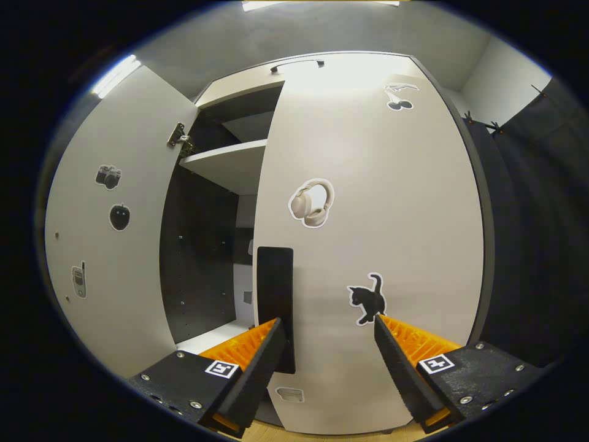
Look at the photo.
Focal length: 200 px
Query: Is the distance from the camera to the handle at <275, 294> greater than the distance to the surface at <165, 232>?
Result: no
